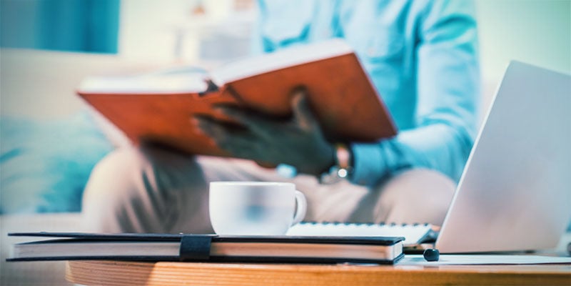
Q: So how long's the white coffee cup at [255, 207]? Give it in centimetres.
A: It comes to about 7.5 cm.
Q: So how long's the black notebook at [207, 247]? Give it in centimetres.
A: It comes to about 26.8 cm.
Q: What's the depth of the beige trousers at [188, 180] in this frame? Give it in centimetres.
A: Around 144.9 cm.
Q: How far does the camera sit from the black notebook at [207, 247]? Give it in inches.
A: About 26.4 in from the camera.
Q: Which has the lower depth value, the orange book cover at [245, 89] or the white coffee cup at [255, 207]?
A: The white coffee cup, it seems.
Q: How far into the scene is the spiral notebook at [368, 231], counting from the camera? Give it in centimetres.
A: It's roughly 84.2 cm from the lens.
